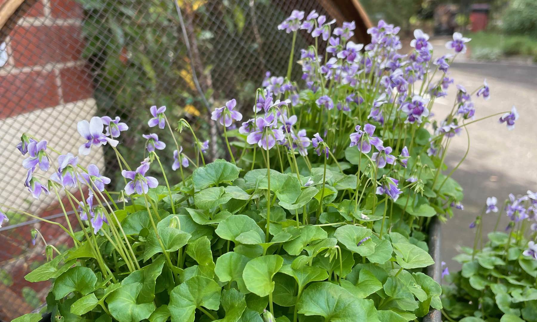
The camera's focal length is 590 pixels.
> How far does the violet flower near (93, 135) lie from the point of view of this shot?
12.5 in.
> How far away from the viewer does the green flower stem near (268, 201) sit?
13.1 in.
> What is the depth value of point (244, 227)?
13.1 in.
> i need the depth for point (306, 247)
13.1 in.
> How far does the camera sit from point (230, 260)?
12.6 in.
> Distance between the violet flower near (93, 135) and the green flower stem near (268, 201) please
4.1 in.
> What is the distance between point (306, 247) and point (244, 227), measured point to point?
1.5 in.
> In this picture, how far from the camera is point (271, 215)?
14.2 in.
